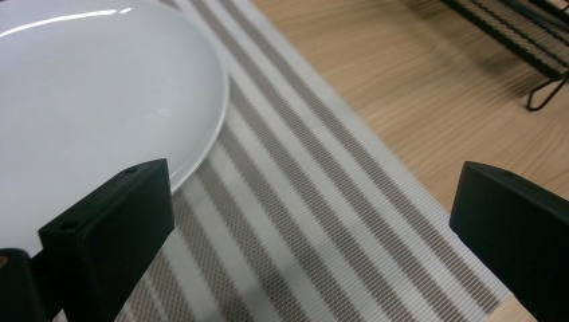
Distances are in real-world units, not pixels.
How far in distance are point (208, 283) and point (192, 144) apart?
0.077m

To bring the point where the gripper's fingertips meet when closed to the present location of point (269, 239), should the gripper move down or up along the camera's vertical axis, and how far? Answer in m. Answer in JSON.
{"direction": "down", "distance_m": 0.035}

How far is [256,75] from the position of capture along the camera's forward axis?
21.9cm

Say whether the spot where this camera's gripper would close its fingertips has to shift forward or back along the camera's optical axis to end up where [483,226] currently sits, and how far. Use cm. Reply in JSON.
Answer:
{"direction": "back", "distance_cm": 3.8}

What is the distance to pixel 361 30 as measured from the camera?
25.9cm

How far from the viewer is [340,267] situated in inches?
6.13

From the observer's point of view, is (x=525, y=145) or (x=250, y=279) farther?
(x=525, y=145)

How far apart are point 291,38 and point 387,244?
17.8cm

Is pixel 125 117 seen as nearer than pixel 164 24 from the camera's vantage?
Yes

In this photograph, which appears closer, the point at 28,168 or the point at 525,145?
the point at 28,168

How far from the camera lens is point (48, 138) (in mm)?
176

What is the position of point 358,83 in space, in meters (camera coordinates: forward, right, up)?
(0.225, 0.058, 0.060)

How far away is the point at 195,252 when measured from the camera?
15.3 cm

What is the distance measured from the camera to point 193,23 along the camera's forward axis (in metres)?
0.212

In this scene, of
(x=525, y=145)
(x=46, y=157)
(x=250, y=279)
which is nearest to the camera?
(x=250, y=279)

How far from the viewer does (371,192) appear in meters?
0.180

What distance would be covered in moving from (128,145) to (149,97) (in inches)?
1.55

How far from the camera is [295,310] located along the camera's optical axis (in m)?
0.144

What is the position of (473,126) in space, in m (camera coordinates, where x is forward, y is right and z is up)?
(0.215, 0.140, 0.026)

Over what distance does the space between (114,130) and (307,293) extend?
0.151 m

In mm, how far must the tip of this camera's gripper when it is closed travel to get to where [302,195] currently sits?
62

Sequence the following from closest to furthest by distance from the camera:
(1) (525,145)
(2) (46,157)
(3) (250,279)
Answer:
(3) (250,279) → (2) (46,157) → (1) (525,145)

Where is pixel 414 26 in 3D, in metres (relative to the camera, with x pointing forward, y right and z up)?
(0.269, 0.120, 0.126)

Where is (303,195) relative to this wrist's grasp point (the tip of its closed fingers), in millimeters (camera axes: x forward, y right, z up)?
(61, 2, -13)

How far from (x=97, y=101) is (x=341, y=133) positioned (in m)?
0.165

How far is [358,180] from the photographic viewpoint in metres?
0.183

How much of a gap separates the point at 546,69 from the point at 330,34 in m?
0.158
